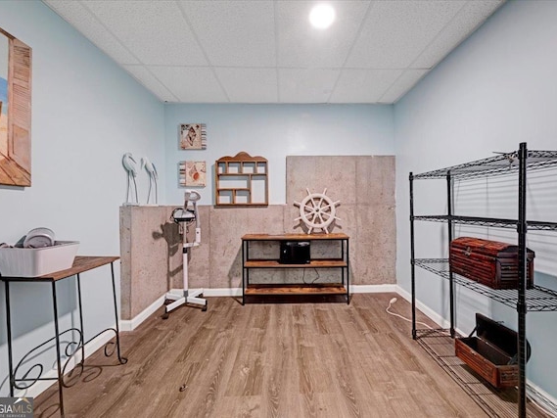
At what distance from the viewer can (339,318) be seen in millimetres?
2764

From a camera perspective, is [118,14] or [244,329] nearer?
[118,14]

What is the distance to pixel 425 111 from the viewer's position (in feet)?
9.08

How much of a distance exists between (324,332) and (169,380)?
4.22ft

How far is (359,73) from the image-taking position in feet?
8.84

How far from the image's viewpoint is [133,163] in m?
2.70

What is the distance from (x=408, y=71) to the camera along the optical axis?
2.67 meters

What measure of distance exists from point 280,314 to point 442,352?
1.46 m

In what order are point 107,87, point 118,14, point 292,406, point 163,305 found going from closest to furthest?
1. point 292,406
2. point 118,14
3. point 107,87
4. point 163,305

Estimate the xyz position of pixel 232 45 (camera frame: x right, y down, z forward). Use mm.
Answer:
(-364, -1296, 2224)

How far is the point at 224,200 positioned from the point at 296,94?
152 centimetres

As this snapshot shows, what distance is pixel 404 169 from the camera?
326 centimetres

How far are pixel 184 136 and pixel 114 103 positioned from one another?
1.05 meters

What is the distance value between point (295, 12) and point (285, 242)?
2187 millimetres

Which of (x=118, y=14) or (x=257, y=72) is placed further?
(x=257, y=72)

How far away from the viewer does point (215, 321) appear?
2757 mm

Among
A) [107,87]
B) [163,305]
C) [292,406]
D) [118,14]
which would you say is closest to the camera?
[292,406]

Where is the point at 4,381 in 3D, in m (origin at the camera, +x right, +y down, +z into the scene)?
(-1.45, 0.91, 1.51)

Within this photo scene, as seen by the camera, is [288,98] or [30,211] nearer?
[30,211]

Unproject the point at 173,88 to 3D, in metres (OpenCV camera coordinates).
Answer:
(-1.13, -1.31, 3.05)

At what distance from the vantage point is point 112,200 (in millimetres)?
2472

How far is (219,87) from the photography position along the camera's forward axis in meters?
3.01

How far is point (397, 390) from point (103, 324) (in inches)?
89.5
